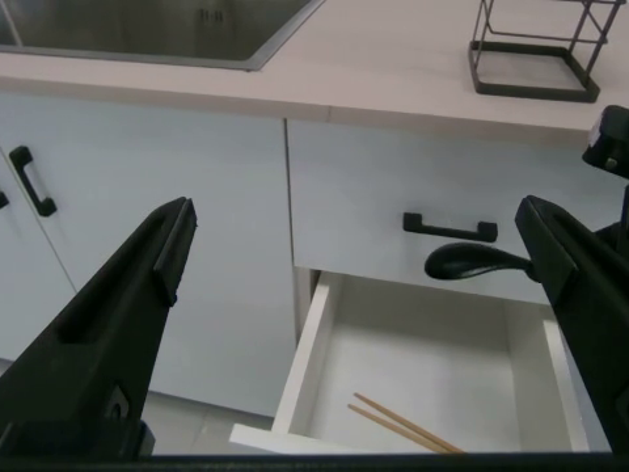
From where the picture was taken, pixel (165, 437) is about 90.5 centimeters away.
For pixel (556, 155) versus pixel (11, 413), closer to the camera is pixel (11, 413).
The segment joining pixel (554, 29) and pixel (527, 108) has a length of 37.6 centimeters.
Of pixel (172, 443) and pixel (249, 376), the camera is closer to pixel (249, 376).
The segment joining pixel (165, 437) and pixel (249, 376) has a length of 29.9 centimeters.
